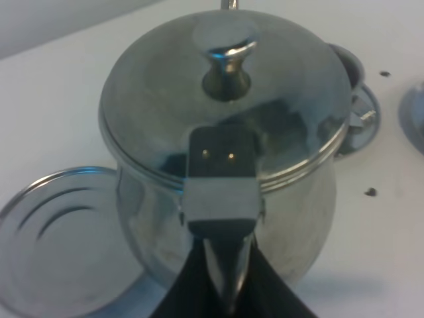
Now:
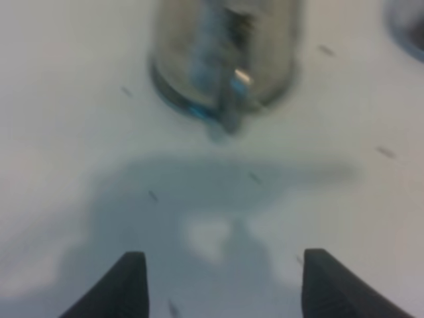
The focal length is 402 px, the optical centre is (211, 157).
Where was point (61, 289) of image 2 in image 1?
out of view
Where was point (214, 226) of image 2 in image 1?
out of view
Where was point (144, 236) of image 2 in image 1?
out of view
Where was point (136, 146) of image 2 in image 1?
out of view
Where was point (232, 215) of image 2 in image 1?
out of view
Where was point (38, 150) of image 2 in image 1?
out of view
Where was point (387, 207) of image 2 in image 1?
out of view
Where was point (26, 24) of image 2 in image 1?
out of view
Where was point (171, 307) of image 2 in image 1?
out of view
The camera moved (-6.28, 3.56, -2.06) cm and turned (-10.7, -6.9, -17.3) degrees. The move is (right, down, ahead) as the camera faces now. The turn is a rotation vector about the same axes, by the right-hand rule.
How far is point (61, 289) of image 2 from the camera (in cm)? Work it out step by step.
Same point in image 1: out of view, so can't triangulate
Depth by eye ≈ 21.2 cm
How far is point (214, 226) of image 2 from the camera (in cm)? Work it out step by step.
Same point in image 1: out of view, so can't triangulate
Depth by eye ≈ 23.0 cm
